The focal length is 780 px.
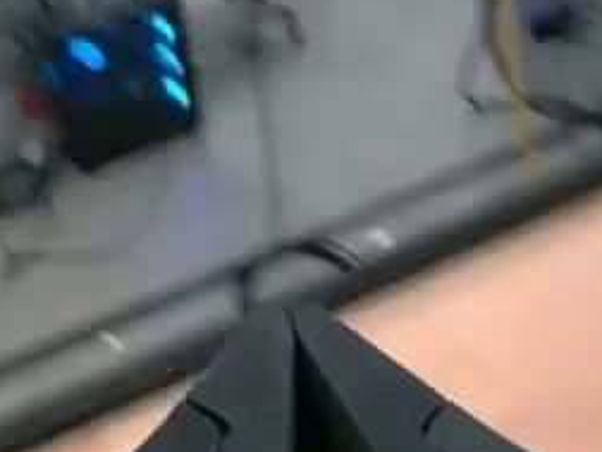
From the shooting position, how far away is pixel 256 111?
2.812 m

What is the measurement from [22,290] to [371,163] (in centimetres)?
109.0

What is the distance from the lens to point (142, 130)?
2.618 m

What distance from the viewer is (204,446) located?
66mm

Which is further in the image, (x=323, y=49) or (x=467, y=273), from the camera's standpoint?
(x=323, y=49)

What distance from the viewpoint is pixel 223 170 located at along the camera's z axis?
8.137 ft

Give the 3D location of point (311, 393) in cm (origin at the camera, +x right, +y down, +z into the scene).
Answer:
(0.1, 1.8, 8.7)

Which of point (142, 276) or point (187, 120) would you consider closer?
point (142, 276)

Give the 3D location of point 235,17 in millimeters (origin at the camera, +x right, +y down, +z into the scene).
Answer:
(-286, -889, 3269)

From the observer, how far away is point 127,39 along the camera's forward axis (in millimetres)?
2463

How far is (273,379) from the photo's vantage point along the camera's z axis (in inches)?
3.21

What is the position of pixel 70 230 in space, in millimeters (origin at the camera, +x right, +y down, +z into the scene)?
(-698, 15, 2279)

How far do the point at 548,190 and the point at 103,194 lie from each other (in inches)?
80.38

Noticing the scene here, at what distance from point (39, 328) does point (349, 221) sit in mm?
868

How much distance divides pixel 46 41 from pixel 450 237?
2.087m

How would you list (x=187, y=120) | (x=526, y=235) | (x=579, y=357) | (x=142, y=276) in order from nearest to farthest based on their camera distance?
(x=579, y=357), (x=526, y=235), (x=142, y=276), (x=187, y=120)

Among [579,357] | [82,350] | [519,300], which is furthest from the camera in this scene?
[82,350]

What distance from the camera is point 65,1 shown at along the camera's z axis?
8.198 ft

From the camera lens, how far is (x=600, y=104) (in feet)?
7.487

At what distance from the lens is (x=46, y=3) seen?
8.000ft

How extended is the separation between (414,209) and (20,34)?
1.366m

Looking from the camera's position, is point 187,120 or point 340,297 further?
point 187,120

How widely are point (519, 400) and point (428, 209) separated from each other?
68.68 inches
